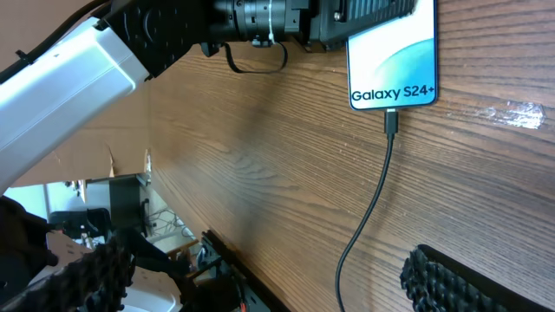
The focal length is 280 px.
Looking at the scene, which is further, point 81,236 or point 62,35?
point 81,236

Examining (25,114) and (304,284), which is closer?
(25,114)

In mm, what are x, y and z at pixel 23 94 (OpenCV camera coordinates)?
(-192, -46, 213)

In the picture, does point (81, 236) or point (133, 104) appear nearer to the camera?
point (133, 104)

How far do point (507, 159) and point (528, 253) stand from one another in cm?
7.3

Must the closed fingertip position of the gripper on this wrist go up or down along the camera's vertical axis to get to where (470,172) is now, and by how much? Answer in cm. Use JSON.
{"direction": "up", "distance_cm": 2.0}

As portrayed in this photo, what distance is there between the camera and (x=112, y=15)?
22.0cm

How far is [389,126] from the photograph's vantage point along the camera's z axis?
0.897 feet

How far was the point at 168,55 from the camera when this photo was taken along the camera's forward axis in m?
0.250

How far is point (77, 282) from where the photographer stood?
0.225ft

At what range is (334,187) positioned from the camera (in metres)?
0.350

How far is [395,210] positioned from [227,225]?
1.172ft

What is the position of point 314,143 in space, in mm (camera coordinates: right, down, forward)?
(51, -15, 368)

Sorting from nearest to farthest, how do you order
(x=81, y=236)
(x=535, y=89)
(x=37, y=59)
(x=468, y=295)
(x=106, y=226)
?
(x=468, y=295)
(x=535, y=89)
(x=37, y=59)
(x=81, y=236)
(x=106, y=226)

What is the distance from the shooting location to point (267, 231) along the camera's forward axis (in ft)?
1.516

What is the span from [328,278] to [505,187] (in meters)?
0.233

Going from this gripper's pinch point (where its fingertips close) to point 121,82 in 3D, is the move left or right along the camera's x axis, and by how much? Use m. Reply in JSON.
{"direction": "left", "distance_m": 0.132}

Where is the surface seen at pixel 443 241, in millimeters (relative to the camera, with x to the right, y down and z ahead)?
(157, 80, 259)

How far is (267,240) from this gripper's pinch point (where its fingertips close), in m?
0.385

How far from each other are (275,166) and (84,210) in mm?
3439

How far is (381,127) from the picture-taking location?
294 mm

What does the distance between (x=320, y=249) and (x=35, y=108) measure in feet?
1.105

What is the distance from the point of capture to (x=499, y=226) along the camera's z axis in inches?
8.90

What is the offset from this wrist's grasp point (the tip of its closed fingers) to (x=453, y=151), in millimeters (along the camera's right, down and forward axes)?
(158, -38, 151)

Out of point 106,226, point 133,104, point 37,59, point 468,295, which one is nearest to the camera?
point 468,295

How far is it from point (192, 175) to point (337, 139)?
1.394ft

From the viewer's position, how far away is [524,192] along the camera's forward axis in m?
0.213
